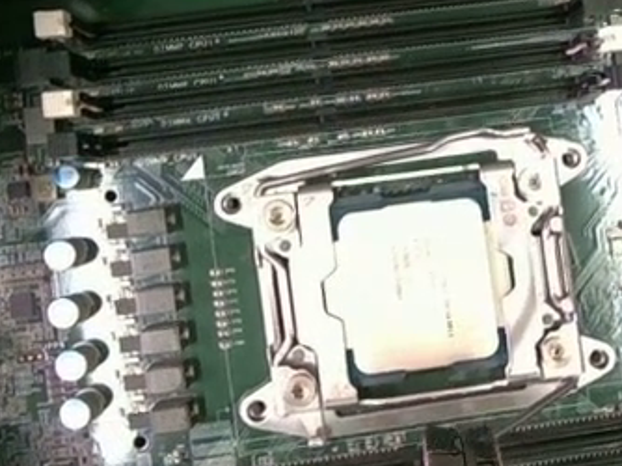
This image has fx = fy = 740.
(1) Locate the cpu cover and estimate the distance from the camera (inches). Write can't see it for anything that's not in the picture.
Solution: (x=540, y=269), 8 inches
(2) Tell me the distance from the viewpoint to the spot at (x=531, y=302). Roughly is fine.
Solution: Its depth is about 8 inches.
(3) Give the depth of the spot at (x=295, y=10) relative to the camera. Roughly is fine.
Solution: Approximately 8 inches.
